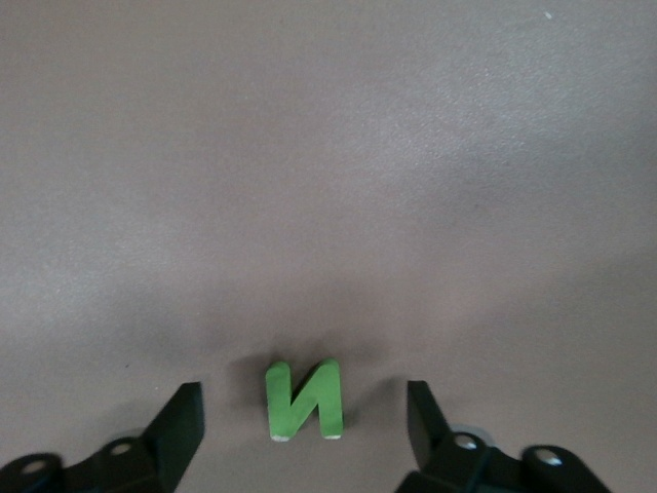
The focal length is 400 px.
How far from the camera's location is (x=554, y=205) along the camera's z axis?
16.0cm

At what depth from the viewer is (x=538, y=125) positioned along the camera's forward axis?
0.158 m

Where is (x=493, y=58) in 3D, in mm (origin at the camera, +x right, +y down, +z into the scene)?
(65, -76, 157)

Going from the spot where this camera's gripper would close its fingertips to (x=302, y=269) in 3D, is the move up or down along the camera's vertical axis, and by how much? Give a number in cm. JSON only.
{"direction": "up", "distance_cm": 5.1}

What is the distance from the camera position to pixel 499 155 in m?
0.159

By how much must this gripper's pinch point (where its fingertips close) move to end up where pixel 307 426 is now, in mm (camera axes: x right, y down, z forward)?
(1, 16, 4)

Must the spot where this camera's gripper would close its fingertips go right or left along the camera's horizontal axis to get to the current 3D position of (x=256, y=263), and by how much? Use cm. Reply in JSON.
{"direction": "left", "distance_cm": 2.0}

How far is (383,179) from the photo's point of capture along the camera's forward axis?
6.35 inches

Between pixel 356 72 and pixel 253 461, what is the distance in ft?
0.552

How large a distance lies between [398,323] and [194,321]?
0.280 feet

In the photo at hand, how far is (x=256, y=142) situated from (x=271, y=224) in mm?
34

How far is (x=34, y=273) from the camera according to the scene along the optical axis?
0.167 meters

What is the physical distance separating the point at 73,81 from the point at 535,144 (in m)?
0.191

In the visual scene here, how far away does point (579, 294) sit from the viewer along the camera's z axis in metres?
0.162

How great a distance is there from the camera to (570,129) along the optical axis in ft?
0.519

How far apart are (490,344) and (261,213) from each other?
109 millimetres

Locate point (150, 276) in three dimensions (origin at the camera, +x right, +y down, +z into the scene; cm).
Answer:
(-7.6, 1.2, 16.6)

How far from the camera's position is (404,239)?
162 millimetres

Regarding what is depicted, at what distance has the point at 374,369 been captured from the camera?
0.543 feet

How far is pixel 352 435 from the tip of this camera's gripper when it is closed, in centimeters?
2.8

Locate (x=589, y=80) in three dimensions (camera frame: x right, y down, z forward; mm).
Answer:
(103, -67, 157)

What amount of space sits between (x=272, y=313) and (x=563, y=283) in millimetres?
120
